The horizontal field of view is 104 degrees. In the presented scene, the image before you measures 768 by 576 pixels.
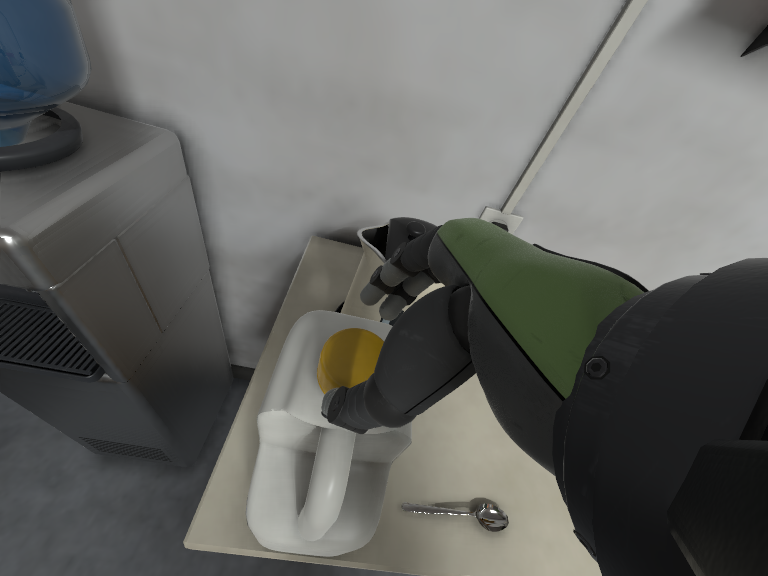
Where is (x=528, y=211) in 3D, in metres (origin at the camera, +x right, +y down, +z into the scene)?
(0.293, -0.155, 0.613)

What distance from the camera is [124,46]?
46.7 centimetres

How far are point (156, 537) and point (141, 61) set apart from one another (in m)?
1.185

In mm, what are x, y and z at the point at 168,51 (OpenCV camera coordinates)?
(-334, -366, 467)

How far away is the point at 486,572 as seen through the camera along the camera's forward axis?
0.352 metres

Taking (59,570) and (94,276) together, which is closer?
(94,276)

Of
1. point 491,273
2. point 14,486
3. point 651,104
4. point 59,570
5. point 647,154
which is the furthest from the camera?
point 14,486

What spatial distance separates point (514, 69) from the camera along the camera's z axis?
1.477 ft

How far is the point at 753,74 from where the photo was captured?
1.421 ft

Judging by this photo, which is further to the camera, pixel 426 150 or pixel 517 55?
pixel 426 150

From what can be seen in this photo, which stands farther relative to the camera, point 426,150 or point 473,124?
point 426,150

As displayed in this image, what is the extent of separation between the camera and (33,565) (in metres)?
0.786

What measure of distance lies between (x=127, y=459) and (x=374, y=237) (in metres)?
1.173

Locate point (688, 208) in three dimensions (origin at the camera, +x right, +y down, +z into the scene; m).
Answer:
(0.587, -0.153, 0.582)

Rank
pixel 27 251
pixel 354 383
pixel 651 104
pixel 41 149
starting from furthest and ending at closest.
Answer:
pixel 651 104
pixel 41 149
pixel 27 251
pixel 354 383

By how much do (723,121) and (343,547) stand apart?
775 mm

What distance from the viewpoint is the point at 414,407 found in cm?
10.2

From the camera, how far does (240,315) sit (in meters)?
0.939

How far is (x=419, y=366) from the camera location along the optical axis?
9.3 cm

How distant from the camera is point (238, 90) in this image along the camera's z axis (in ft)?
1.634

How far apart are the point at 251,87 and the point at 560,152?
534 millimetres

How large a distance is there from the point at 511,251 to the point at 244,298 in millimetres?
908

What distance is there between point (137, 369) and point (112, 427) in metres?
0.307
